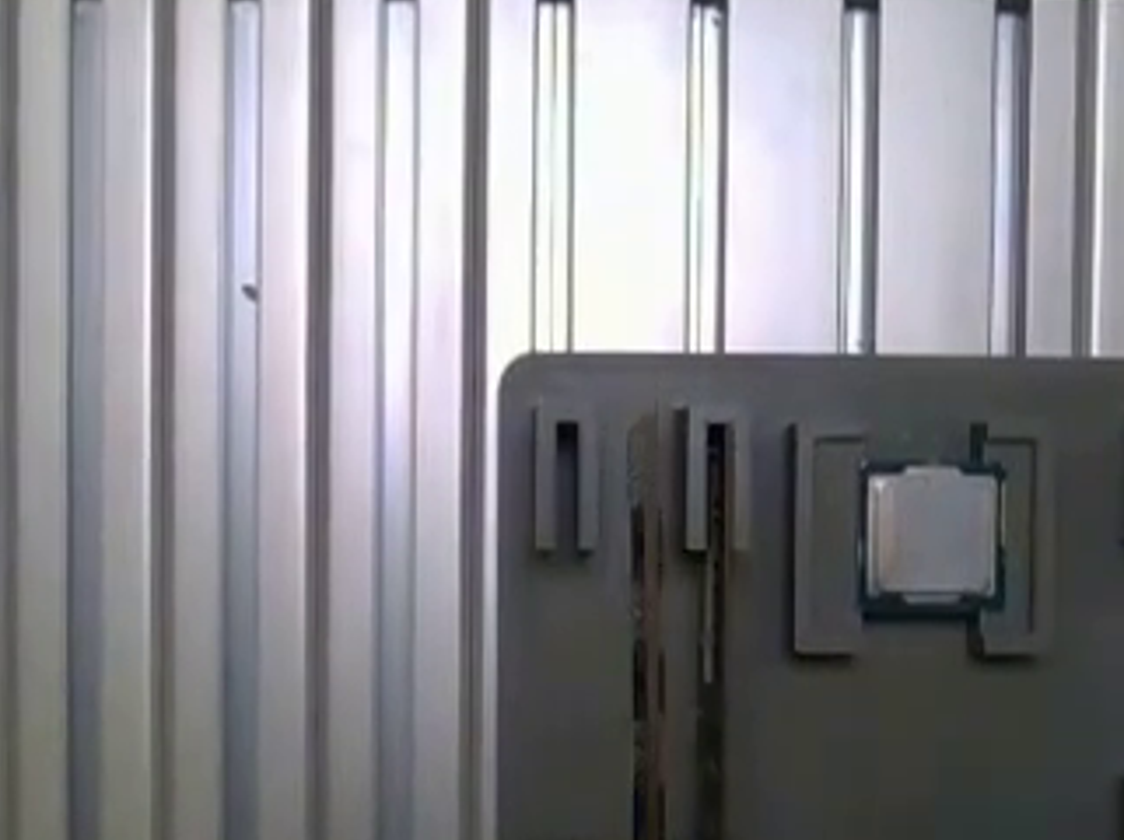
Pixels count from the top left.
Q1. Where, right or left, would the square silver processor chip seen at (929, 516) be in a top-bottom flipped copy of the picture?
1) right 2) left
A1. 1)

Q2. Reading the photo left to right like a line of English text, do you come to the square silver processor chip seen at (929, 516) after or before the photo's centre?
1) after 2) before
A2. 1)

